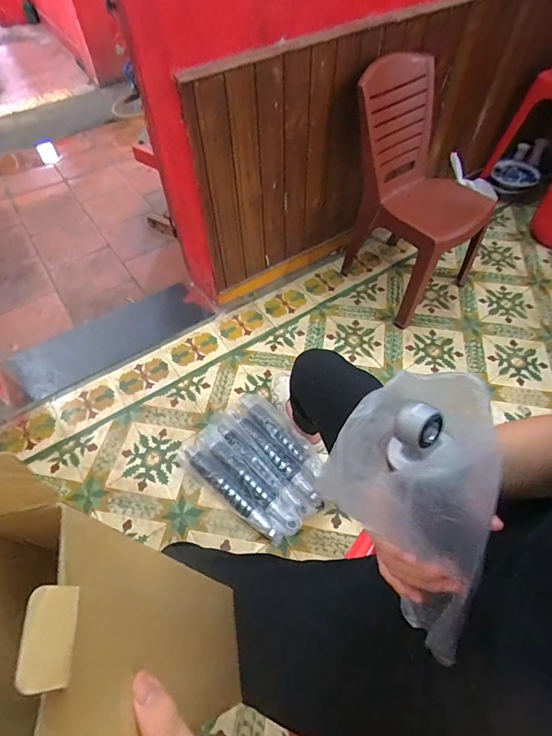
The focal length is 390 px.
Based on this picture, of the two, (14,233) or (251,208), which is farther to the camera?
(14,233)

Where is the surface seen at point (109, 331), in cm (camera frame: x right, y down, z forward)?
(-62.4, -13.7, 147.9)

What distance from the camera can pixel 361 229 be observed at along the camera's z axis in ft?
5.015

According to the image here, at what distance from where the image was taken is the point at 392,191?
136.9cm

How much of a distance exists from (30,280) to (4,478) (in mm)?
1912

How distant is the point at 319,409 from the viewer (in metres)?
0.729

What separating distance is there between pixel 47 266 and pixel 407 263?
1.592 meters

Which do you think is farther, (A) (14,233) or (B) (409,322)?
(A) (14,233)

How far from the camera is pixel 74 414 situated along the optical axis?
129.2 centimetres

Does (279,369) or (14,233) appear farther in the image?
(14,233)

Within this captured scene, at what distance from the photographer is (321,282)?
1585mm

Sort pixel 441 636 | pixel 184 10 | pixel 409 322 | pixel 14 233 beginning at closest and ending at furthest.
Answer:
1. pixel 441 636
2. pixel 184 10
3. pixel 409 322
4. pixel 14 233

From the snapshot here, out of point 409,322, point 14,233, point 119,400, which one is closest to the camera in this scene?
point 119,400

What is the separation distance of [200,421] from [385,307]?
2.651ft

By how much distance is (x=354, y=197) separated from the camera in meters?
1.386

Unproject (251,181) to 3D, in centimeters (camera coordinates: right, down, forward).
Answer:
(-7.7, -59.0, 125.1)

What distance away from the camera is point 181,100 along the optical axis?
0.949m

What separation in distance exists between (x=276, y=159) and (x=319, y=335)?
0.593 meters

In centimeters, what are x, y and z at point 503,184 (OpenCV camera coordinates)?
(99.4, -80.1, 171.9)

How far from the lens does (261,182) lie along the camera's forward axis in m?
1.286

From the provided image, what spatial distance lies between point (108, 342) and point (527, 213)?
6.068ft

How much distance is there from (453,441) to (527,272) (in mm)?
1620

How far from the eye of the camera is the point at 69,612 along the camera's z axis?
164 millimetres
